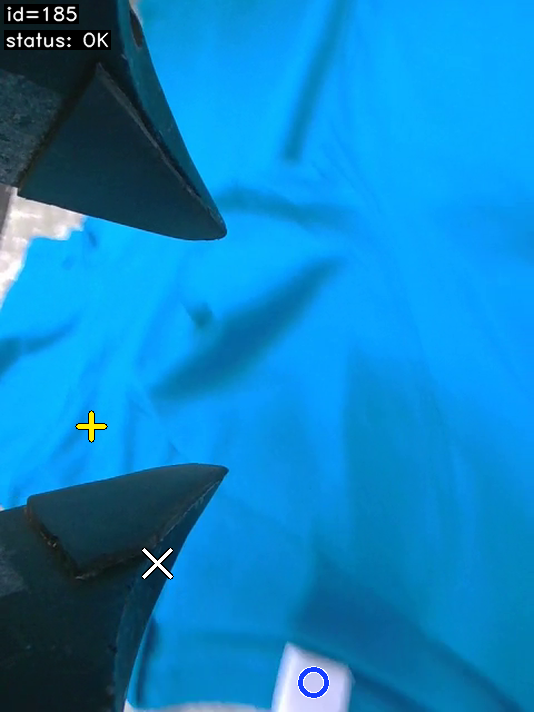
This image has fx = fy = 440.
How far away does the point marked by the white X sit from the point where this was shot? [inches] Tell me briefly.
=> It's 3.4 inches away.
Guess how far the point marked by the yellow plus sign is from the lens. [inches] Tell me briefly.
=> Depth: 10.5 inches.
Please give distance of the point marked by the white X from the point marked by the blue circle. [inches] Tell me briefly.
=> Approximately 4.4 inches.
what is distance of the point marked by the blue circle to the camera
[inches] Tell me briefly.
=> It's 6.2 inches away.
